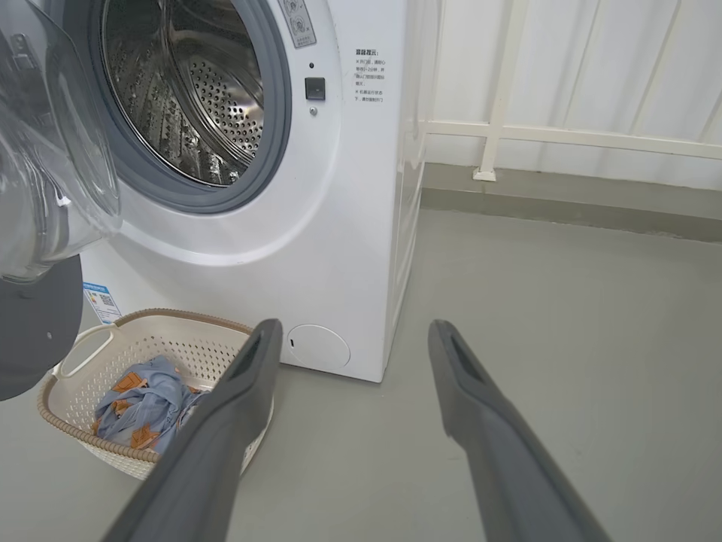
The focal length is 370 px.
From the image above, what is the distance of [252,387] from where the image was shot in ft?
0.26

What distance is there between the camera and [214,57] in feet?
2.21

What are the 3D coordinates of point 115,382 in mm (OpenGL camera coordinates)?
(-371, -168, -542)

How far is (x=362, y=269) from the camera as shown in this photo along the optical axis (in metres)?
0.48

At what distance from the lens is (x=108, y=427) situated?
0.50m

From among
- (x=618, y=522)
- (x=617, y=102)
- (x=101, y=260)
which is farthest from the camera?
(x=617, y=102)

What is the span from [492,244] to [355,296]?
2.083 ft

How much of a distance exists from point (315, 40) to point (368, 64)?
6.0 centimetres

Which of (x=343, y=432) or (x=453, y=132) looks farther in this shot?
(x=453, y=132)

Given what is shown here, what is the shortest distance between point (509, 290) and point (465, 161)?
557 millimetres

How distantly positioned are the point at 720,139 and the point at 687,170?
0.15 meters

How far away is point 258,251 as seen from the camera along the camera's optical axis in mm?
513

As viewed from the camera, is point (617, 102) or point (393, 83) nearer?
point (393, 83)

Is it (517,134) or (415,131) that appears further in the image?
(517,134)

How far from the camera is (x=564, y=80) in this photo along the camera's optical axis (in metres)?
1.05

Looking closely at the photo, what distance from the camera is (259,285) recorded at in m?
0.54

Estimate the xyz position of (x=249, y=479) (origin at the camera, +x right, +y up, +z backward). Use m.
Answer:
(-0.149, -0.278, -0.490)

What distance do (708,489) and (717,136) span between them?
997 millimetres

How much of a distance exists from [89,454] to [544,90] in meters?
1.32

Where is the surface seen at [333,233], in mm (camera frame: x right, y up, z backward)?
(-34, 45, -456)

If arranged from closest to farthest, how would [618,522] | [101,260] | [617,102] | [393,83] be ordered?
[393,83], [618,522], [101,260], [617,102]

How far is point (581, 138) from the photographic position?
106.9 centimetres

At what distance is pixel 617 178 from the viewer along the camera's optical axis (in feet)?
4.06
